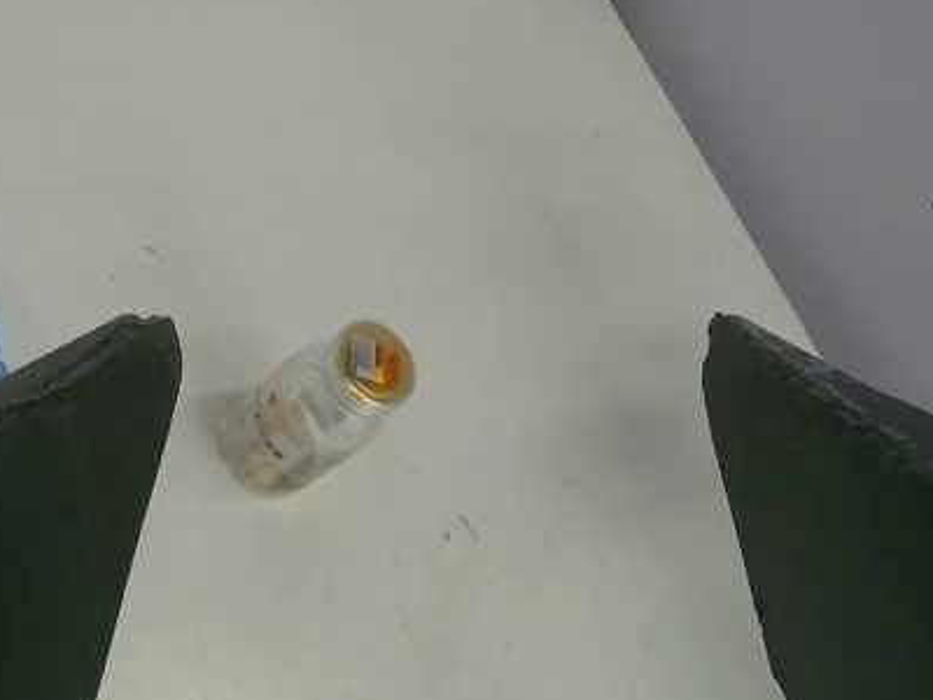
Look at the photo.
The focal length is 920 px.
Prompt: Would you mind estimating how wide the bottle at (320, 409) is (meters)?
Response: ~0.047 m

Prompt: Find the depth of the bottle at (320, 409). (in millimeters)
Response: ~374 mm

